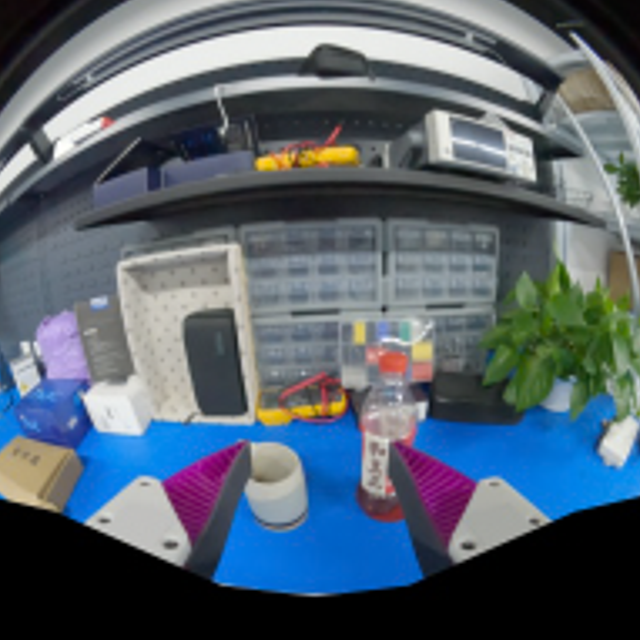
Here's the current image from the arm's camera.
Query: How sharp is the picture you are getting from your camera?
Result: Slightly blurry and low-resolution
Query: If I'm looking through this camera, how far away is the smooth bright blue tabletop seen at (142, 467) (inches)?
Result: 16.0
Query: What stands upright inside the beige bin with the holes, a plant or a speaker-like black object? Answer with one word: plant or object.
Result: Object
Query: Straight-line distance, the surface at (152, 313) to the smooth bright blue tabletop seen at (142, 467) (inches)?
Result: 12.7
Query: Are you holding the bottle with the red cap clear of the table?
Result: No, the bottle is standing on the table.
